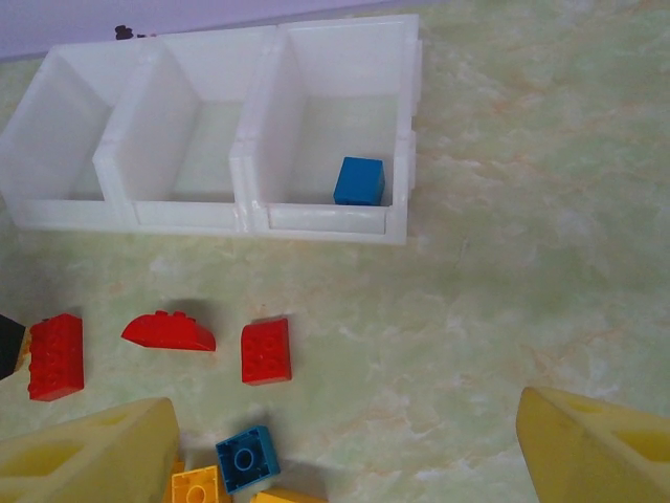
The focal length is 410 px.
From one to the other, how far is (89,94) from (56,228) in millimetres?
163

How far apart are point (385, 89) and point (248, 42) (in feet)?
0.432

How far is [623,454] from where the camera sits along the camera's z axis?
6.1 centimetres

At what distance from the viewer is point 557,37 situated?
390 millimetres

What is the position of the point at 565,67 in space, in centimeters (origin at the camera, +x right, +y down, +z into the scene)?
(21.1, -17.1, 37.3)

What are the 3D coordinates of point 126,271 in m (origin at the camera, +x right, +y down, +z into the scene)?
(-0.194, 0.018, 0.371)

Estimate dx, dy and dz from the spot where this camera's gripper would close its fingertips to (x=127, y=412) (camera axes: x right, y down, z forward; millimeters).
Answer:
(-45, -4, -11)

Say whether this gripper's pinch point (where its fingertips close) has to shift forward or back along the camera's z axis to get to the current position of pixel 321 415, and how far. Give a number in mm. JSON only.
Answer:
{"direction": "forward", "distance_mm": 195}

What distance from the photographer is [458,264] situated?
1.033 feet

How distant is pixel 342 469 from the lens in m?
0.271

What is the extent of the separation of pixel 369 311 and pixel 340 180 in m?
0.106

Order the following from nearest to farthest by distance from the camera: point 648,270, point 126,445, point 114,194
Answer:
1. point 126,445
2. point 648,270
3. point 114,194

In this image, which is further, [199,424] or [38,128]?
[38,128]

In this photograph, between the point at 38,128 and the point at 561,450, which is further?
the point at 38,128

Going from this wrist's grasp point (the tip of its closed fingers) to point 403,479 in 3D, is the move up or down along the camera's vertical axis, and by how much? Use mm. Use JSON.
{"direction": "down", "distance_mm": 111}

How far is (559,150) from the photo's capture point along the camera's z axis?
0.339 m

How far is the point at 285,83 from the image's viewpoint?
1.135ft

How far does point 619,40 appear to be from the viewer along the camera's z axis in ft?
1.227

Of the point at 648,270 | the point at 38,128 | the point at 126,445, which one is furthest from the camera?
the point at 38,128

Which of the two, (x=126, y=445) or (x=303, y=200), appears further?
(x=303, y=200)

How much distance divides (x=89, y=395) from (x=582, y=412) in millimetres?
364

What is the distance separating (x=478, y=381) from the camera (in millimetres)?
278

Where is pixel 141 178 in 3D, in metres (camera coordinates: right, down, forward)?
(-0.171, -0.064, 0.354)

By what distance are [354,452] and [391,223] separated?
0.160 meters

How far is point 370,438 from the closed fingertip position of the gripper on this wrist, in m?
0.205

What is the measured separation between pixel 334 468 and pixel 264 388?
0.248ft

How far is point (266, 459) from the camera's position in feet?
0.859
